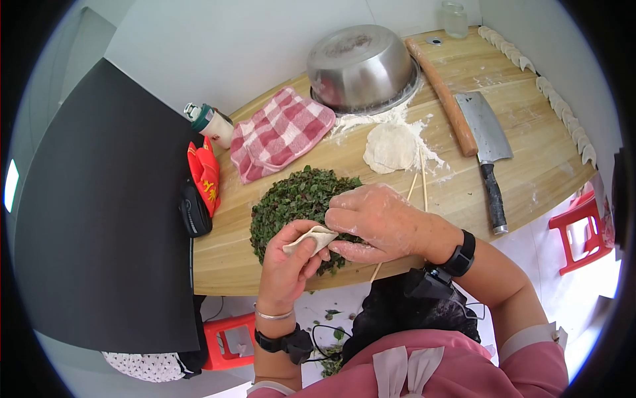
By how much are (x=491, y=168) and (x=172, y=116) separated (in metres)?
0.861

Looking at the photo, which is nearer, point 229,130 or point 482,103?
point 482,103

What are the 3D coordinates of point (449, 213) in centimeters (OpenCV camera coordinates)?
(20.9, 2.2, 27.3)

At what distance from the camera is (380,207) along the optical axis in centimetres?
20.5

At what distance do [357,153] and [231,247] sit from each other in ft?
1.169

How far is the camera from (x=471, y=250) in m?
0.195

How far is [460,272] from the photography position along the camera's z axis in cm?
19.8

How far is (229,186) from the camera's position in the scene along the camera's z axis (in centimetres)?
52.6

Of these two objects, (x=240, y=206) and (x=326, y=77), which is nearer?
(x=326, y=77)

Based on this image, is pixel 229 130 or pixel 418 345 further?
pixel 229 130

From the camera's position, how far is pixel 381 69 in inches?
14.24

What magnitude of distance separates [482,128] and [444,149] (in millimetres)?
102

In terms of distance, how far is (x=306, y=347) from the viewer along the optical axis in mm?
233

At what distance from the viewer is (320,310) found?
101.0 centimetres

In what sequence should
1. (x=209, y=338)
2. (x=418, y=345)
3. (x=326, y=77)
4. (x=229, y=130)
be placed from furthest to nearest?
(x=209, y=338) → (x=229, y=130) → (x=326, y=77) → (x=418, y=345)

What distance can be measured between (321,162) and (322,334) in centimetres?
101.3

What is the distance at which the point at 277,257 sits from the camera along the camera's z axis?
25.1 centimetres

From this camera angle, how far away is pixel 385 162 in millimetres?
342

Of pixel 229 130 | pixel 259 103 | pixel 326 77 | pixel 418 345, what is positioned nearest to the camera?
pixel 418 345

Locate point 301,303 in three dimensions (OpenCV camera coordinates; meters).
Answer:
(-0.088, 0.605, 1.080)

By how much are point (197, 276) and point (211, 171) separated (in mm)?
300

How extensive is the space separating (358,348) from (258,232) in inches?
14.09

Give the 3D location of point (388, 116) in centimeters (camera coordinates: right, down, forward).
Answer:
(14.5, -16.7, 37.3)
